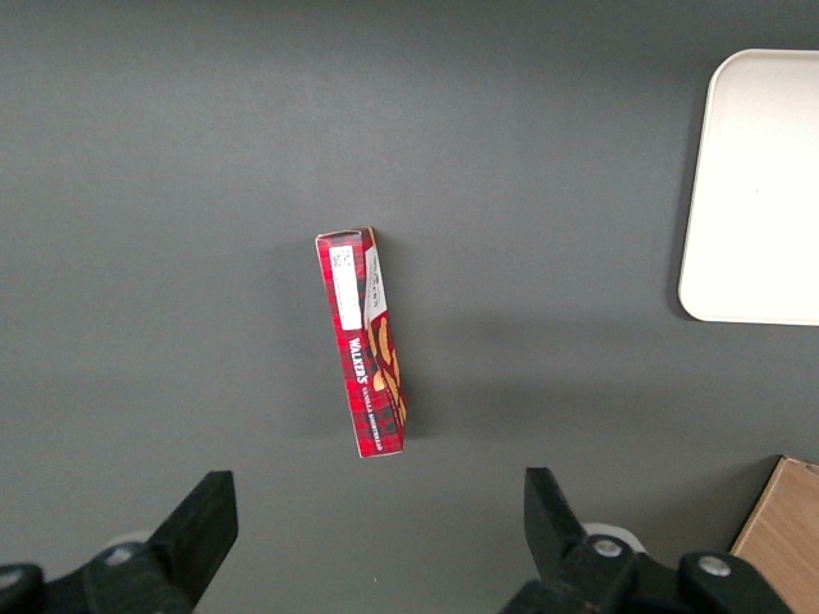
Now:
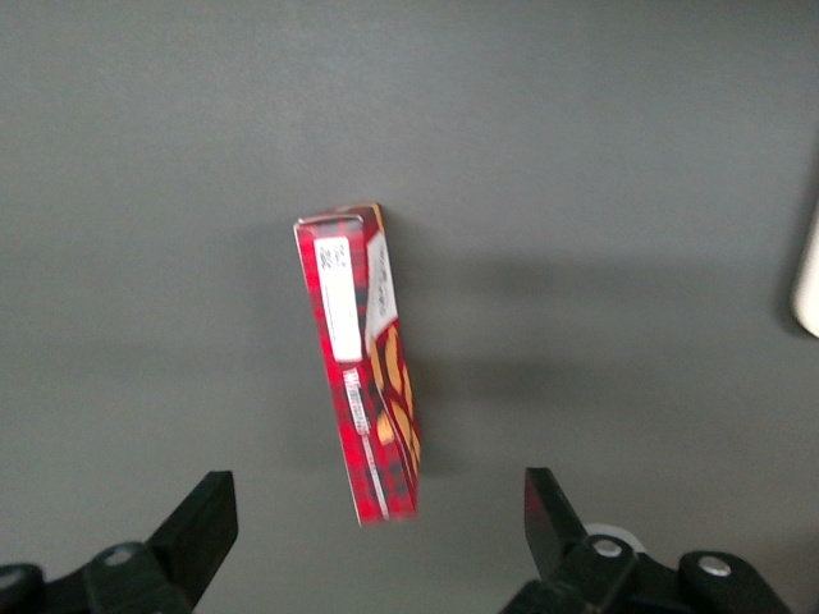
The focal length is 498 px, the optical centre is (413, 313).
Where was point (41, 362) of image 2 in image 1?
[113, 353]
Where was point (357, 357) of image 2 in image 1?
[359, 327]
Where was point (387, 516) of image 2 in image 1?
[381, 449]
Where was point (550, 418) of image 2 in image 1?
[506, 389]
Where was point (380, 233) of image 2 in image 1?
[374, 247]
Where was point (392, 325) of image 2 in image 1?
[383, 316]
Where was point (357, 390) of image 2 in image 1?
[359, 352]
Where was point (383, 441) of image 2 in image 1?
[377, 391]
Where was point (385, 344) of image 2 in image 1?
[378, 328]
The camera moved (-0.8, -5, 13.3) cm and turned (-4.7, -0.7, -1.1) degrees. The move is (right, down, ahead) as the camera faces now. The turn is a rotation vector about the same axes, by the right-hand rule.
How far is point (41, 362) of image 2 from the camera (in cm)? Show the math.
Same point in image 1: (113, 353)
Lens distortion: small
Corrected for the turn = (113, 353) rotated by (4.7, 0.7, 1.1) degrees = (122, 306)
Parallax in x = 122 - 41 = 81 px
Pixels from centre = 122 - 413 = -291 px
Depth = (focal length * move right - pixels from centre * move ahead) / parallax = (498 * (-0.8) - (-291) * 13.3) / 81 = (-398.4 - (-3870.3)) / 81 = 3471.9 / 81 = 42.9 cm
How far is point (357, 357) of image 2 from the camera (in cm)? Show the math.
Same point in image 1: (359, 327)
Lens distortion: small
Corrected for the turn = (359, 327) rotated by (4.7, 0.7, 1.1) degrees = (365, 285)
Parallax in y = 285 - 357 = -72 px
Pixels from centre = 285 - 313 = -28 px
Depth = (focal length * move down - pixels from centre * move ahead) / parallax = (498 * (-5) - (-28) * 13.3) / (-72) = (-2490 - (-372.4)) / (-72) = -2117.6 / (-72) = 29.4 cm
